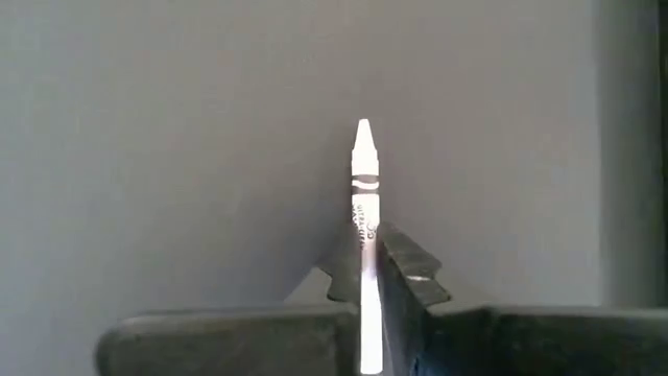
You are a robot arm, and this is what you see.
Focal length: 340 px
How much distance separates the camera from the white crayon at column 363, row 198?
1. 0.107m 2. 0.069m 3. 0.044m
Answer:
1.
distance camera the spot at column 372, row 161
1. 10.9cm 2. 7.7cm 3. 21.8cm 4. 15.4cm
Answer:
1.
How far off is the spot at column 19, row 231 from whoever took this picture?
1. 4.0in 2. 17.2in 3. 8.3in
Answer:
1.
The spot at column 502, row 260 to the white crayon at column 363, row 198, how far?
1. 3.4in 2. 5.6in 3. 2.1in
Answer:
3.
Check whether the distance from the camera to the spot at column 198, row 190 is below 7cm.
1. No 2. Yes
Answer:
1.
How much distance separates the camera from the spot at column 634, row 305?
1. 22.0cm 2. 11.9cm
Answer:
2.
